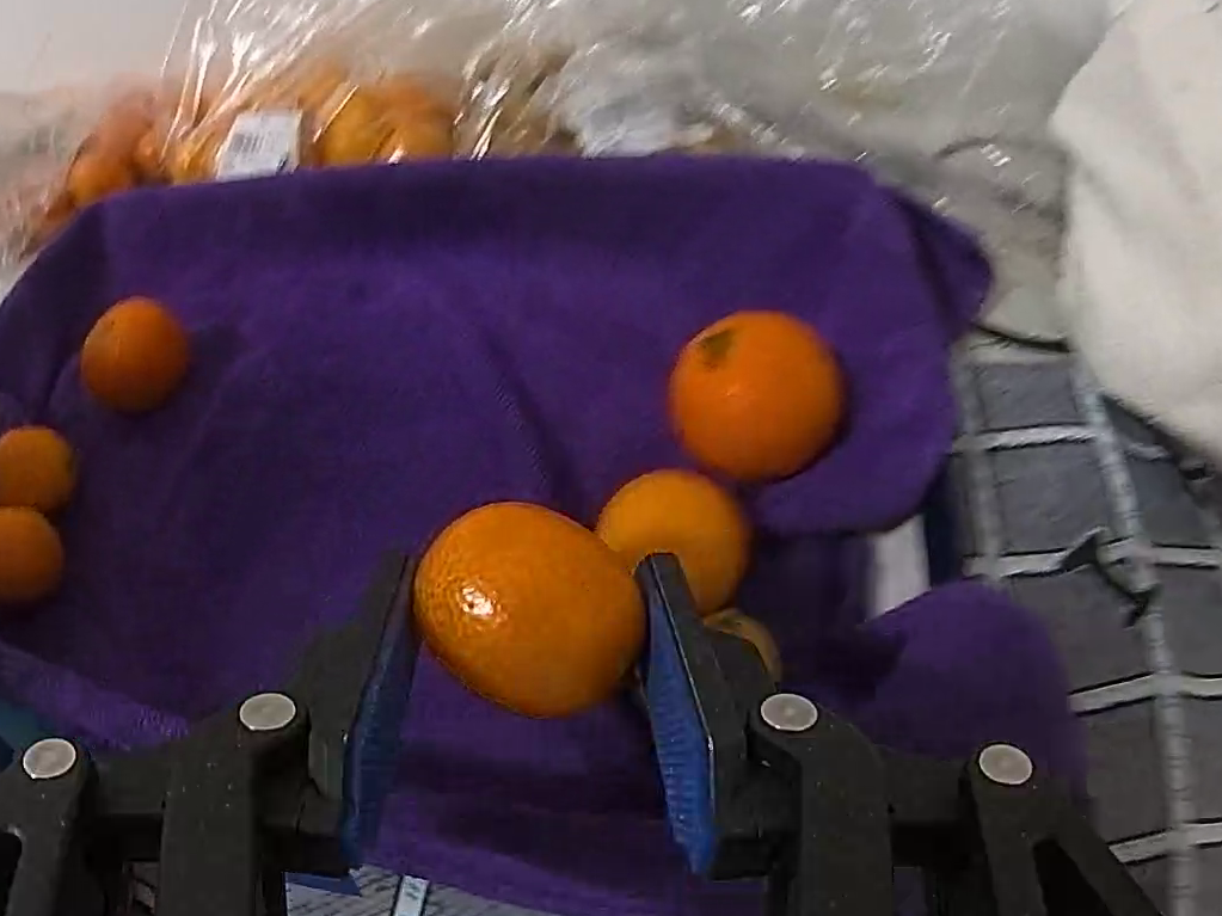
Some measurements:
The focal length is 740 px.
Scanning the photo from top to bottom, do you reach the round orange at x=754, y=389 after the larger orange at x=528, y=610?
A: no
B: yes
A
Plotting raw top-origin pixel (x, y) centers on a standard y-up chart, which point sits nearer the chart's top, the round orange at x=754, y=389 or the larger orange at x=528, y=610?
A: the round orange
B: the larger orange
B
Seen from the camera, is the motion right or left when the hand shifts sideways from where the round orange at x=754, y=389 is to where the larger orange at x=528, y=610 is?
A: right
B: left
B
